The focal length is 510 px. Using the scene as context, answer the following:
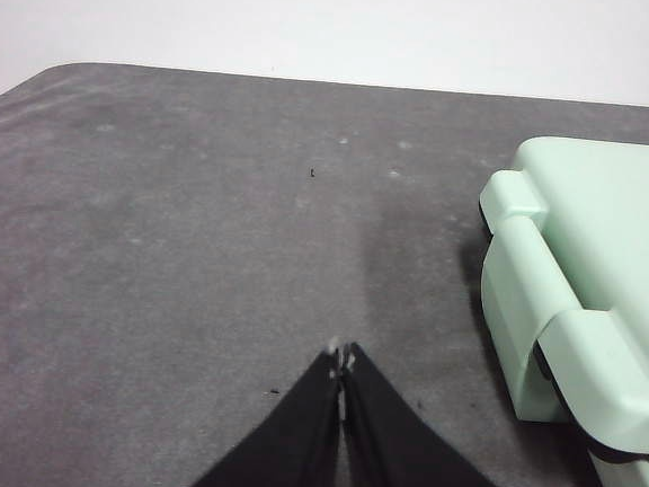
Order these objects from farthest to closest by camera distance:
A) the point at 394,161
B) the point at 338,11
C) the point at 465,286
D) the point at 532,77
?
the point at 532,77, the point at 338,11, the point at 394,161, the point at 465,286

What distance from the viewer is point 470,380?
0.27m

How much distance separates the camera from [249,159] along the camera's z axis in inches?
18.42

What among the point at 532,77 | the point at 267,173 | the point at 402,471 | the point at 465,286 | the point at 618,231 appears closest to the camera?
the point at 402,471

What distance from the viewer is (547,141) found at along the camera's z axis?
319mm

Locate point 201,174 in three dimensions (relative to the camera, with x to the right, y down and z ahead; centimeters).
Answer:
(-10.5, -5.9, 43.8)

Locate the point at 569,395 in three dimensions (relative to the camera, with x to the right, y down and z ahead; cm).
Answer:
(8.9, 5.5, 18.4)

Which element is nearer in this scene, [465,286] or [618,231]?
[618,231]

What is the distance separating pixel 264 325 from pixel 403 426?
214 millimetres

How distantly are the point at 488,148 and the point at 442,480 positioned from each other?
0.50 meters

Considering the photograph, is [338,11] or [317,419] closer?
[317,419]

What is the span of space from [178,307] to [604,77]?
2.100ft

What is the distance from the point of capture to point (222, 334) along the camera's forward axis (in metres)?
0.28

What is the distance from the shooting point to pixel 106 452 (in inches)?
8.76

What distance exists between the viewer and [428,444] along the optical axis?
78 millimetres

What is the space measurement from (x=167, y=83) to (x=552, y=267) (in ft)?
1.76

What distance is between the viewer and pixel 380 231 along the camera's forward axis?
1.252ft

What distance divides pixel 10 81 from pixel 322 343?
63.3 centimetres

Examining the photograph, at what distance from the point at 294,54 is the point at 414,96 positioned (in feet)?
0.54

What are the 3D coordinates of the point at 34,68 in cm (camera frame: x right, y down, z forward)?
(-37.4, -22.7, 67.4)

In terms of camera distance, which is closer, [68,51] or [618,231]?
[618,231]

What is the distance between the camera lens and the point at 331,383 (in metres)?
0.10

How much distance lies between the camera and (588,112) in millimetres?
647
